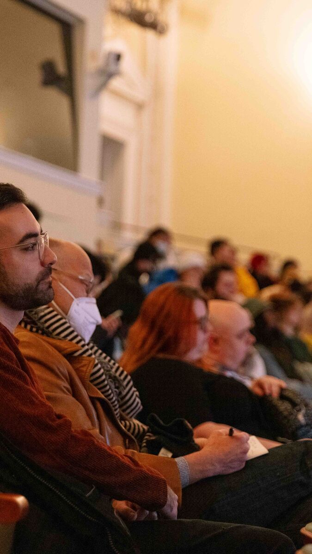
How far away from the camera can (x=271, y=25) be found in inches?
473

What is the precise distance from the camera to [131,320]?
4.18 m

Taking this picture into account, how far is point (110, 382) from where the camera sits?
2070 mm

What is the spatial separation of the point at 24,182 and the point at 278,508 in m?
4.45

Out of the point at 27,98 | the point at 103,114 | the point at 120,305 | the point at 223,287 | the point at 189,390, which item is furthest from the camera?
the point at 103,114

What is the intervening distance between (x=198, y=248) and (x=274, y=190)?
162 cm

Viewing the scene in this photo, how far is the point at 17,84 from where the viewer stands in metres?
5.93

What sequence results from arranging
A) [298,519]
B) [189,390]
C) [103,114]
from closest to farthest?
[298,519] → [189,390] → [103,114]

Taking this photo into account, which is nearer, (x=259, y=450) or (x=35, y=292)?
(x=35, y=292)

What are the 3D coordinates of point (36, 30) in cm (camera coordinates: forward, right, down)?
(610, -104, -215)

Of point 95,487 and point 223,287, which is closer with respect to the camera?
point 95,487

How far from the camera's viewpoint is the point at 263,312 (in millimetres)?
4938

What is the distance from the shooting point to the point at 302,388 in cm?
405

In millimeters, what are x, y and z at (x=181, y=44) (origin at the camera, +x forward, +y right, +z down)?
(12602, 458, -4188)

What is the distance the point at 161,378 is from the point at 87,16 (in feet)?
16.6

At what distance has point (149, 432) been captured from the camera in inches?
82.5

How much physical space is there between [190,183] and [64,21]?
6.20 metres

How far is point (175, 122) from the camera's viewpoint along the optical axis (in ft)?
41.1

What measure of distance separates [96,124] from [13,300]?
5.59 meters

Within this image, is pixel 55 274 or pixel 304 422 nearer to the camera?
pixel 55 274

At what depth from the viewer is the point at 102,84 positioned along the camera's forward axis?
22.1ft

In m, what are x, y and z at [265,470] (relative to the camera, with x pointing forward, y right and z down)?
(2.02, 0.32, 0.56)

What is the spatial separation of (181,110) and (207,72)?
2.59ft
